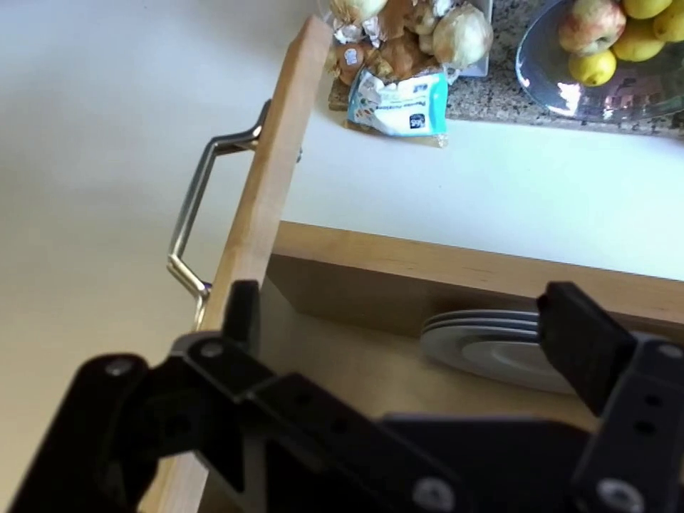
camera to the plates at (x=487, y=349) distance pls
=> 60.7 cm
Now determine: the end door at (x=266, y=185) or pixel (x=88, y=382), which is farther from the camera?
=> The end door at (x=266, y=185)
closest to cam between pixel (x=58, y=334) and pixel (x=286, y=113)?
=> Pixel (x=286, y=113)
